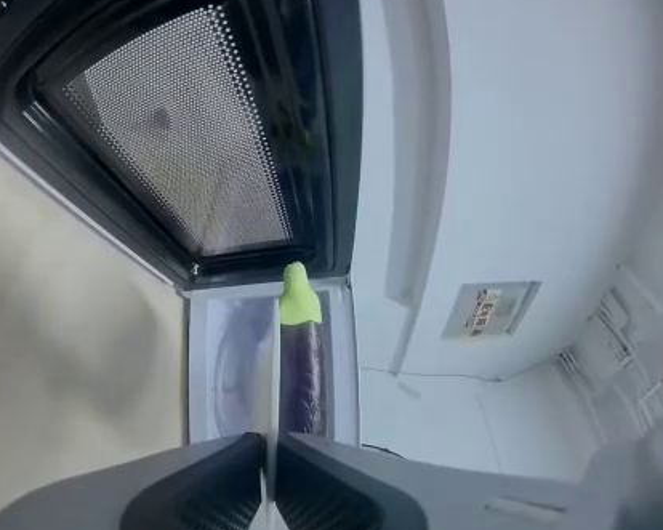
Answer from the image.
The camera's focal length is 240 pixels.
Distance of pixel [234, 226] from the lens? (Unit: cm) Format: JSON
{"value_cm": 23.8}
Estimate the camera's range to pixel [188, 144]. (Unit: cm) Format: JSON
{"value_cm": 14.8}
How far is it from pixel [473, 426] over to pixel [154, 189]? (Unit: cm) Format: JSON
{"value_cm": 202.6}
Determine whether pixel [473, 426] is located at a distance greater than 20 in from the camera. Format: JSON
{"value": true}
